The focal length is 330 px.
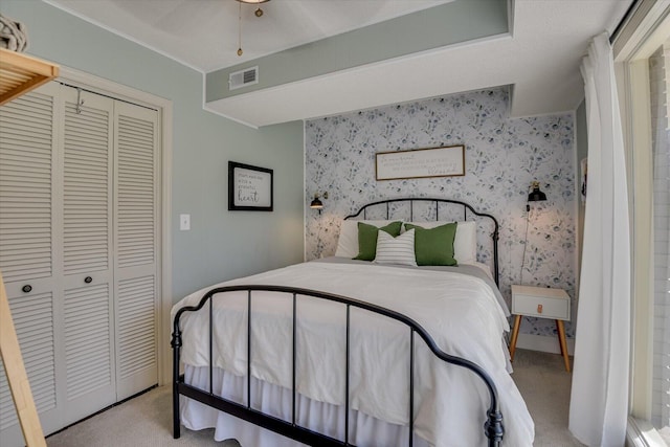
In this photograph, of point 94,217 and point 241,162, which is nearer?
point 94,217

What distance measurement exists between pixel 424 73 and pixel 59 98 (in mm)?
2140

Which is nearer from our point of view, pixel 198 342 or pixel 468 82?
pixel 198 342

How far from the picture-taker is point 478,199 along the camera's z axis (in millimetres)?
3117

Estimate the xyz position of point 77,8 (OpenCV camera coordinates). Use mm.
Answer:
(-1453, -1213, 1862)

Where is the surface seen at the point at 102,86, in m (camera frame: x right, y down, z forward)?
(-1.43, -0.84, 2.02)

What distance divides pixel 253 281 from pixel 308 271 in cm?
49

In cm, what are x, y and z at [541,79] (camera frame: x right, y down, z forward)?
(135, -94, 215)

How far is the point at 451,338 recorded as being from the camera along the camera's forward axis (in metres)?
1.17

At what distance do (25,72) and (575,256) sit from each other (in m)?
3.40

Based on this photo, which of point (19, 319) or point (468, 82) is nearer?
point (19, 319)

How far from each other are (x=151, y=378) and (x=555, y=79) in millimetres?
3412

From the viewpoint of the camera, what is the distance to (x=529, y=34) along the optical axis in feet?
5.40

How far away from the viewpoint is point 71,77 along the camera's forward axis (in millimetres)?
1877

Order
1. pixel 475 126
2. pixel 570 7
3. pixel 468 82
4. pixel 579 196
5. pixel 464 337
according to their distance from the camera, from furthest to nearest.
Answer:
pixel 475 126 > pixel 579 196 > pixel 468 82 > pixel 570 7 > pixel 464 337

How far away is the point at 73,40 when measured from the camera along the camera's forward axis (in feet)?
6.22

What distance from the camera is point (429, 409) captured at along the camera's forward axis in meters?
1.13

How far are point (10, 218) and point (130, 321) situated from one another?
2.96 feet

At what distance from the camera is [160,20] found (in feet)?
6.47

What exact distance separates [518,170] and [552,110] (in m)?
0.53

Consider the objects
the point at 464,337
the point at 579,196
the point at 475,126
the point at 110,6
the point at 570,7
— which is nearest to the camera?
the point at 464,337

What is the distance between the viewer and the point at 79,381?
194cm

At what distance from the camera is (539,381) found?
2.37m
